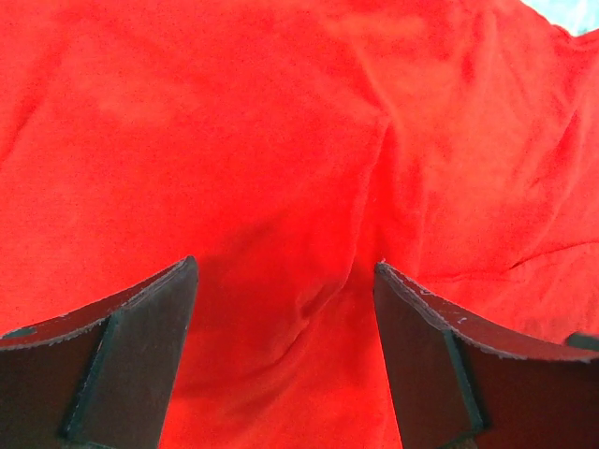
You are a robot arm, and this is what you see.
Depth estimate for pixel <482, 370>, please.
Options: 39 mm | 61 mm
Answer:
61 mm
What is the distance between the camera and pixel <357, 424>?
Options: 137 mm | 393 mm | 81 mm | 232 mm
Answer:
232 mm
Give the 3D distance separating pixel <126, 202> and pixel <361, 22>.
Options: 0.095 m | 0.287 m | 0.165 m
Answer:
0.165 m
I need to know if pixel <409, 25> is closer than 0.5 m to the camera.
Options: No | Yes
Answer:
Yes
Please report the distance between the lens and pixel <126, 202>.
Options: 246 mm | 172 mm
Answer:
172 mm
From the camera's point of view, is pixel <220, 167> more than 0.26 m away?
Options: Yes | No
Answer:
No
